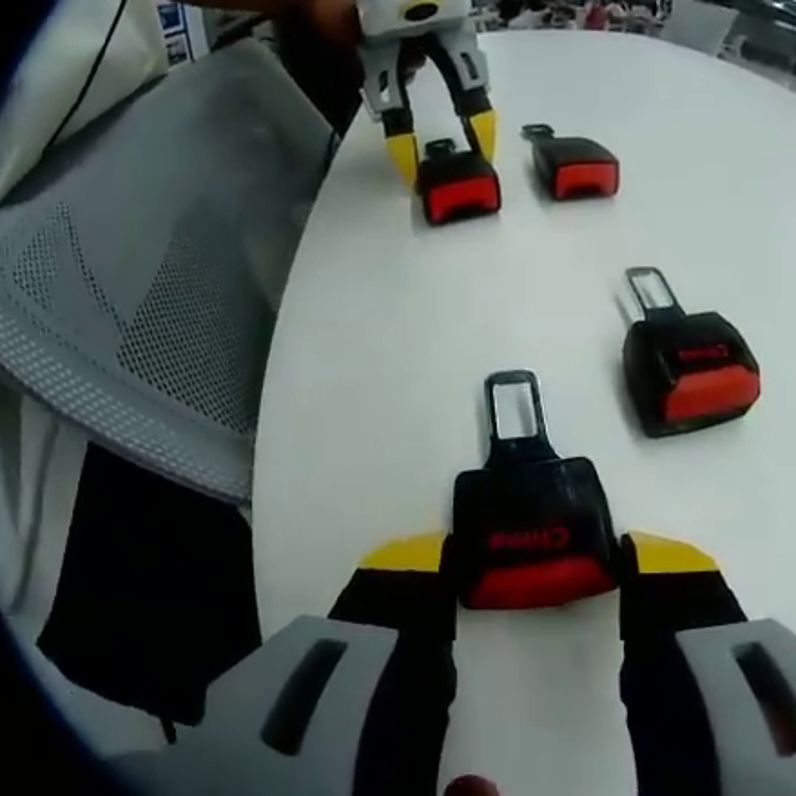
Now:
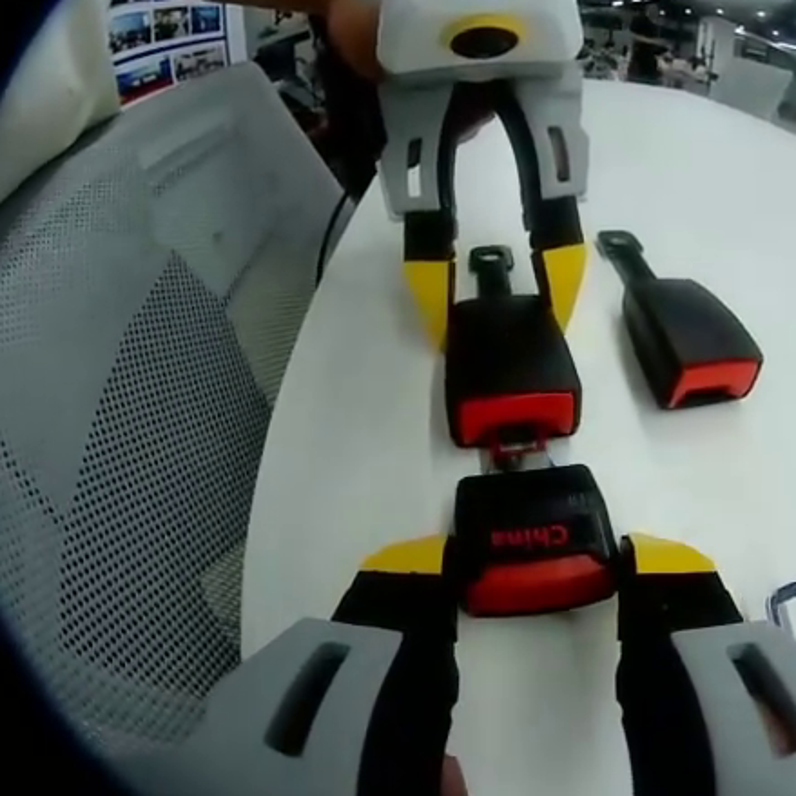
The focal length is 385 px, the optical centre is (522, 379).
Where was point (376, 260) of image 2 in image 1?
[361, 167]
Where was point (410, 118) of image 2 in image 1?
[378, 61]
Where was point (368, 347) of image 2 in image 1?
[362, 207]
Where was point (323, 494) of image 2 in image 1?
[336, 274]
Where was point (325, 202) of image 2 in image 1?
[320, 138]
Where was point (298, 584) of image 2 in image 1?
[316, 319]
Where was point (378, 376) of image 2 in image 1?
[369, 218]
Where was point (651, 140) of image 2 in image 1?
[579, 73]
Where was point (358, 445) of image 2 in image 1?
[358, 249]
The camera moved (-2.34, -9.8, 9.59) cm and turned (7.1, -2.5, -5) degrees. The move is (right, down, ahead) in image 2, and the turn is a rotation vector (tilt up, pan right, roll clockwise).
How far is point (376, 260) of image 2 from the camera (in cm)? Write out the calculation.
In image 1: (361, 167)
Lens distortion: too large to triangulate
Estimated depth ≈ 25.6 cm
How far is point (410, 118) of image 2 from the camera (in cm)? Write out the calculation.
In image 1: (378, 61)
Lens distortion: too large to triangulate
Estimated depth ≈ 12.8 cm
